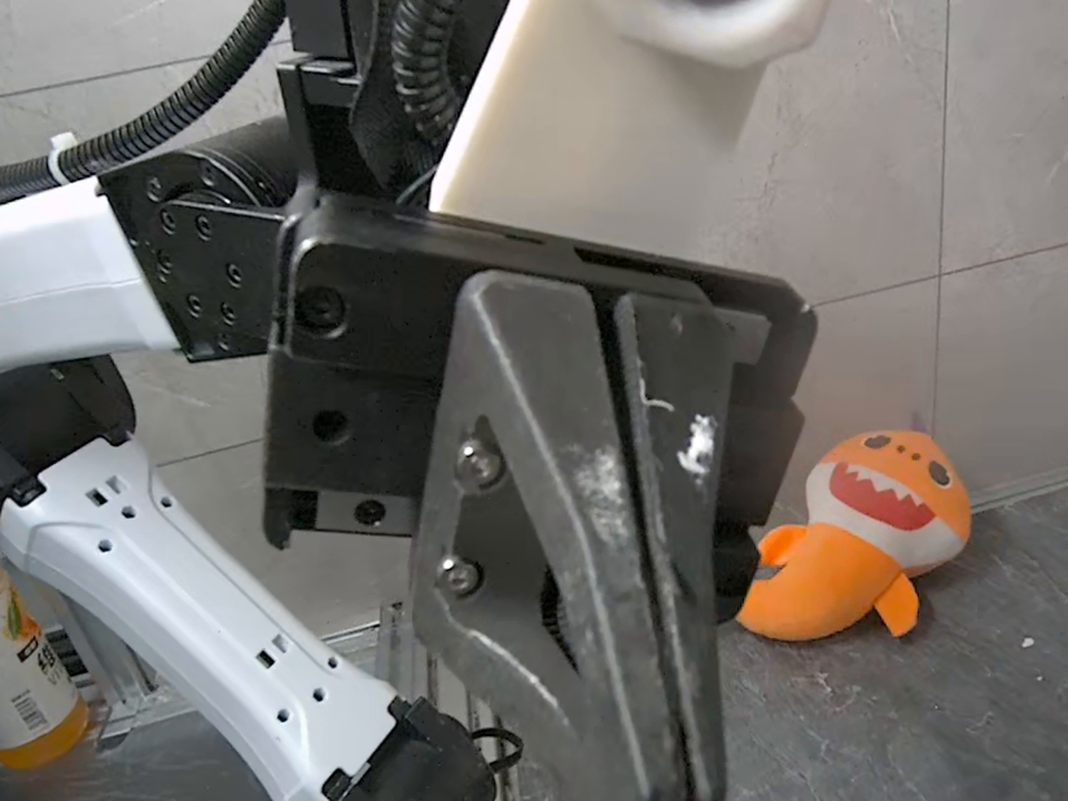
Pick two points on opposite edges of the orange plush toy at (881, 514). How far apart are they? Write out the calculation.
Physical size ≈ 18.1 cm
Endpoints: (801, 641), (930, 437)
Size in the image = √((930 − 801)² + (641 − 437)²) = 241 px
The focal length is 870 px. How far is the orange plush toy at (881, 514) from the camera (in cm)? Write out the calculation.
Depth = focal length × physical size ÷ size in the image = 870 × 18.1 ÷ 241 = 65.3 cm
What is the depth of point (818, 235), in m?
0.71
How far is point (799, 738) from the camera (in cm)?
58.9
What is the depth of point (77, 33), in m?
0.54
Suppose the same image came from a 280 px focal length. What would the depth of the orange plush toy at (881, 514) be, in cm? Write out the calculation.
Depth = focal length × physical size ÷ size in the image = 280 × 18.1 ÷ 241 = 21.0 cm
